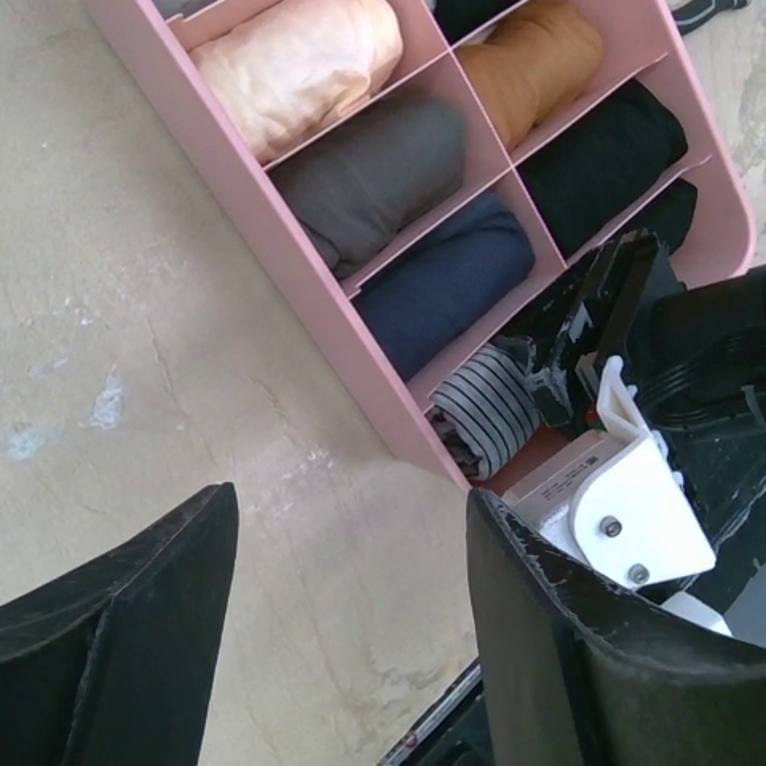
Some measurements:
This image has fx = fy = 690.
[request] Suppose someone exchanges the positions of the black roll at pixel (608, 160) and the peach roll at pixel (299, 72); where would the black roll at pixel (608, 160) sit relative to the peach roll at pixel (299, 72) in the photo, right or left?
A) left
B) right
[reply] A
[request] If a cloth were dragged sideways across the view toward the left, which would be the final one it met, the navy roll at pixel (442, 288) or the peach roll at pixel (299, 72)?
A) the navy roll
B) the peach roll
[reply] B
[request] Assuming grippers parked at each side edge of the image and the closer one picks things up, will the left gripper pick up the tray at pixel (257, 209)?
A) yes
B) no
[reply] A
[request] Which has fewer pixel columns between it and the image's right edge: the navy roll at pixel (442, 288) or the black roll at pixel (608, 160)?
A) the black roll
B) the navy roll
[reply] A
